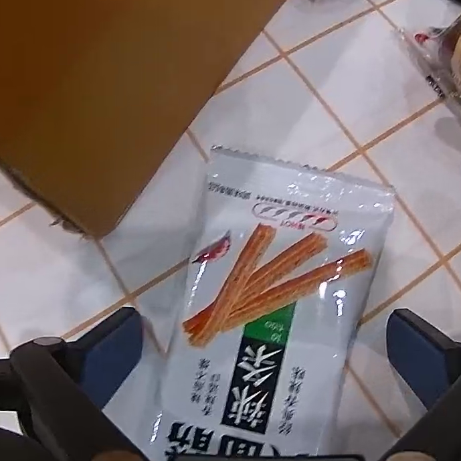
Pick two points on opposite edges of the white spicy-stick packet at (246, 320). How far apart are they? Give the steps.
Physical span ≈ 5.3 cm
Opposite edges: (182, 306), (349, 343)
Span in pixels = √((349 − 182)² + (343 − 306)²) = 171 px
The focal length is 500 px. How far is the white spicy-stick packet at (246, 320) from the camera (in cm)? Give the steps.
Depth = focal length × physical span ÷ span in pixels = 500 × 5.3 ÷ 171 = 15.5 cm
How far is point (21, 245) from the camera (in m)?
0.166
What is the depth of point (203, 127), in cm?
18.1
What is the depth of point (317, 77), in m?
0.188
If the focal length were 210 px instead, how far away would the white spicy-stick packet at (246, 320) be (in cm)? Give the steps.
Depth = focal length × physical span ÷ span in pixels = 210 × 5.3 ÷ 171 = 6.5 cm
